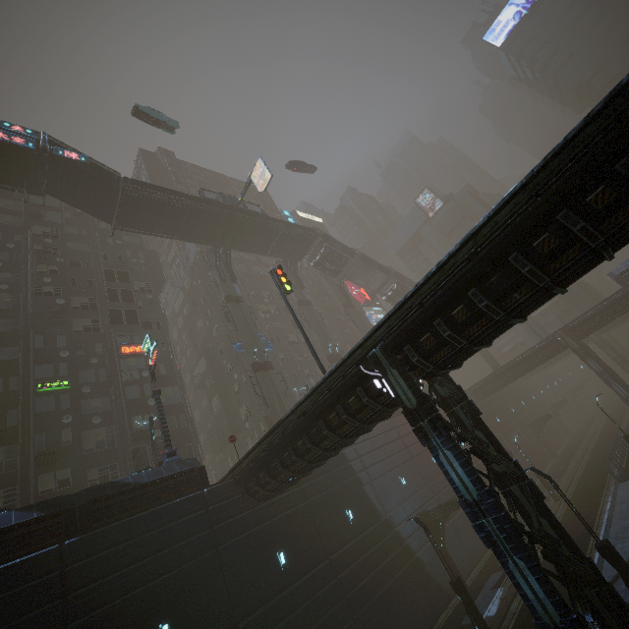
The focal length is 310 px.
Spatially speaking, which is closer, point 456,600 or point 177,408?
point 456,600

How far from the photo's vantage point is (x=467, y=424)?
39.1 ft

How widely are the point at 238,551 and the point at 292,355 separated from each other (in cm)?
2861

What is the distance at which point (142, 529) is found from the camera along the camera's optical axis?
1466cm

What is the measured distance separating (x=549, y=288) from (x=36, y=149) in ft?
123

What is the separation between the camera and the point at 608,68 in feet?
170

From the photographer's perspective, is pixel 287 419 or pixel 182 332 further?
pixel 182 332

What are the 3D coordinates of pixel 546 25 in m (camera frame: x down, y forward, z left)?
(-53.23, 57.84, -42.75)

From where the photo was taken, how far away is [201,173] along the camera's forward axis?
67.2 meters

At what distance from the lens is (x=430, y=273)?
29.2ft

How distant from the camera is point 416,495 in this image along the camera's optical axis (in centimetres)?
2503

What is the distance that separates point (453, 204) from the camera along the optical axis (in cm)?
6950

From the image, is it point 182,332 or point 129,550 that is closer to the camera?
point 129,550

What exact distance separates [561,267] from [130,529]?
19.5 meters

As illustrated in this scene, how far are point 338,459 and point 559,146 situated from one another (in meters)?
22.1

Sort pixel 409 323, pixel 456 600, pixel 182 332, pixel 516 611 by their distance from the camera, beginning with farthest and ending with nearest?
pixel 182 332 → pixel 456 600 → pixel 516 611 → pixel 409 323

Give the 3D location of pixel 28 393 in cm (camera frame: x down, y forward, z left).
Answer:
(604, 2402, 2188)

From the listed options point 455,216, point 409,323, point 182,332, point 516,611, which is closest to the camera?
point 409,323

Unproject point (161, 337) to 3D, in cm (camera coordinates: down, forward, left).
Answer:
(260, 3534, 1717)

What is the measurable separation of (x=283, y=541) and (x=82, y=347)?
25.8 m

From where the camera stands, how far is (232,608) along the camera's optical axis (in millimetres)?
14750

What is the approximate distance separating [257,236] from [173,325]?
80.8ft

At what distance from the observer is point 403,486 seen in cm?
2523
